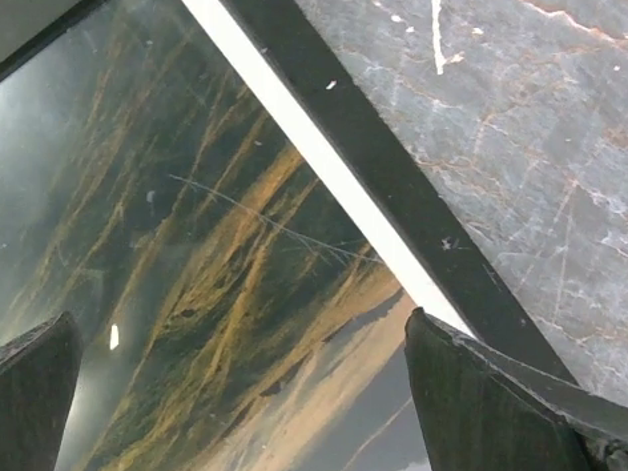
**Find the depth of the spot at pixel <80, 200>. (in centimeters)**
Around 19.7cm.

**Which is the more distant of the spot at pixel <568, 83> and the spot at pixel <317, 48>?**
The spot at pixel <568, 83>.

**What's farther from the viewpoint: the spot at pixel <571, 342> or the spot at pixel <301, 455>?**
The spot at pixel <571, 342>.

